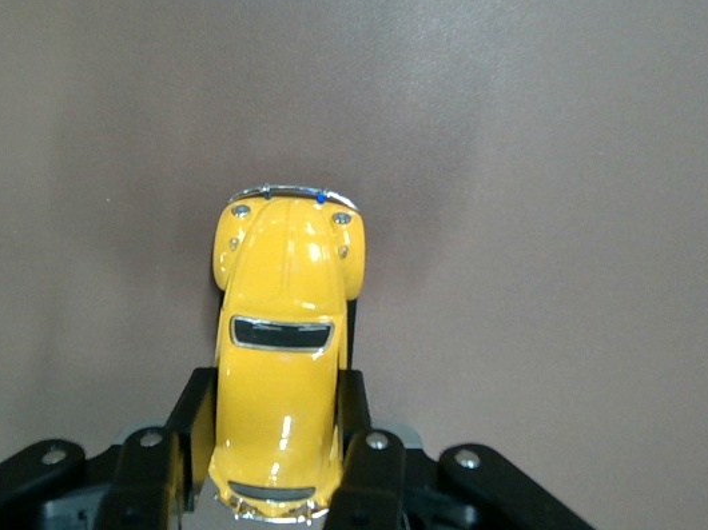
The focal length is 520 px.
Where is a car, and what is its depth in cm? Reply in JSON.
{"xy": [289, 242], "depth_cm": 14.6}
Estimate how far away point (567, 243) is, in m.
0.175
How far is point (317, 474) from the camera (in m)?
0.142
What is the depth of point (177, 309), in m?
0.176
